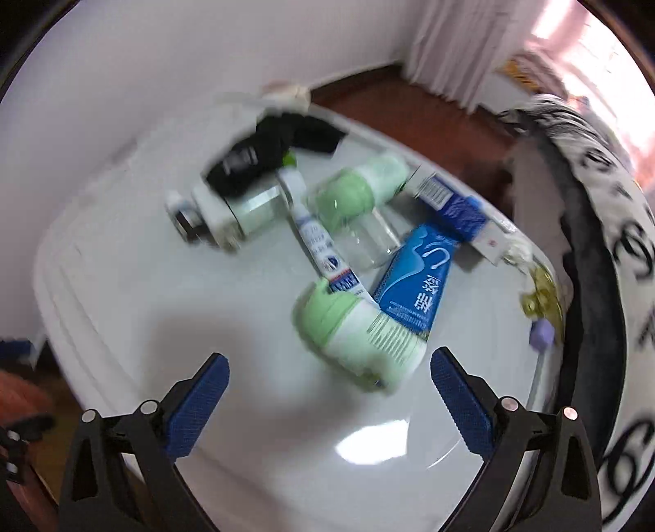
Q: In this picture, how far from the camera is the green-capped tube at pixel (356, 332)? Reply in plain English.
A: 153 mm, roughly.
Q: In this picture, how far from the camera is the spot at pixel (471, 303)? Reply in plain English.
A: 218 mm, roughly.
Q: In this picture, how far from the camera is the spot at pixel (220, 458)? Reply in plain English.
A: 139 mm, roughly.
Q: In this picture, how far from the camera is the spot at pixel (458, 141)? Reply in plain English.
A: 1040 mm, roughly.
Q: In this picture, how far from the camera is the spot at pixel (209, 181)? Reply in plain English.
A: 168 mm, roughly.
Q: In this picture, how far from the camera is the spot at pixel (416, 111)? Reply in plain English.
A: 1103 mm, roughly.
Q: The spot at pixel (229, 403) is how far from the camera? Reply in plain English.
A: Looks like 158 mm.
